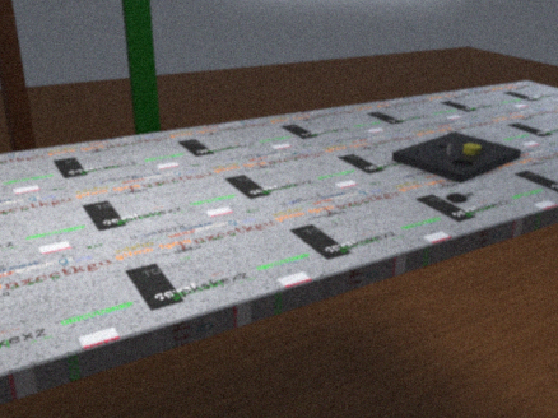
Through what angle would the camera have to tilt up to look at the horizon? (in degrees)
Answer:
24
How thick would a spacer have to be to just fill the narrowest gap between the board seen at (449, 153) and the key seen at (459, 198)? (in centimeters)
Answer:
4.2
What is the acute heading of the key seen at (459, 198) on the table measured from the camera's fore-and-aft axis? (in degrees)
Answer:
60
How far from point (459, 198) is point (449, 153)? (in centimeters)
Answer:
15.1
